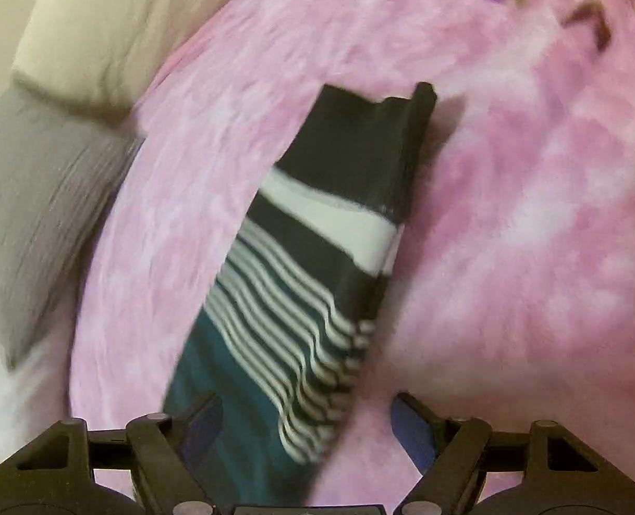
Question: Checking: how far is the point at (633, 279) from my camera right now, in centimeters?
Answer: 8.6 centimeters

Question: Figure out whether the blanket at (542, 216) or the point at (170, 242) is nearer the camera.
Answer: the blanket at (542, 216)

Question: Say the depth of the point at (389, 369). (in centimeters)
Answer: 14.2 centimeters

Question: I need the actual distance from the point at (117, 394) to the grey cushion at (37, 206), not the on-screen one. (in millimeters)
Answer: 318 millimeters

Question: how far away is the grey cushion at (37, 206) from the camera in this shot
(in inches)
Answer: 17.8 inches

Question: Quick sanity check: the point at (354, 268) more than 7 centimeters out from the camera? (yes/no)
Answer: yes

